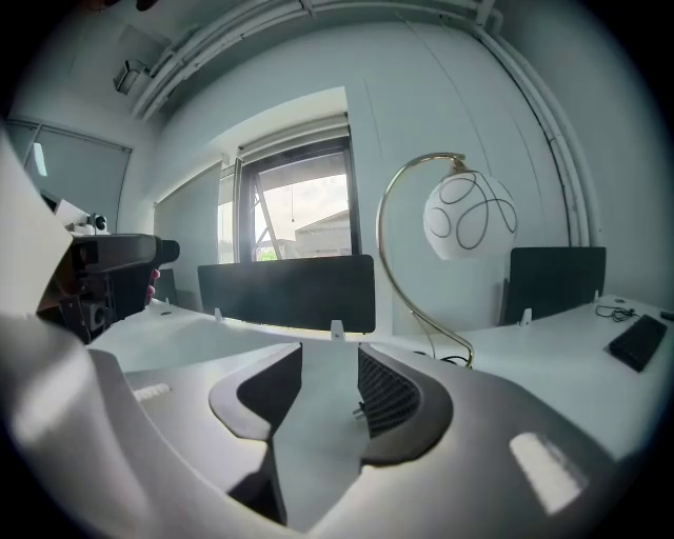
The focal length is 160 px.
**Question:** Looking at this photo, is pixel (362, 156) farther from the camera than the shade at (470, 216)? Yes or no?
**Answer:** Yes.

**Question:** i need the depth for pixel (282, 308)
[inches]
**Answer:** 20.4 in, roughly.

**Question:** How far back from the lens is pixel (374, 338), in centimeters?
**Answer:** The camera is 46.3 cm from pixel (374, 338).

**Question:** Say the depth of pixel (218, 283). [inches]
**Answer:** Somewhere near 23.2 in.

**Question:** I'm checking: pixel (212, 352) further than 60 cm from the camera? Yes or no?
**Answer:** No.

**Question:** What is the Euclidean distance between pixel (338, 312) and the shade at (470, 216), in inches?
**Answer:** 16.1 in

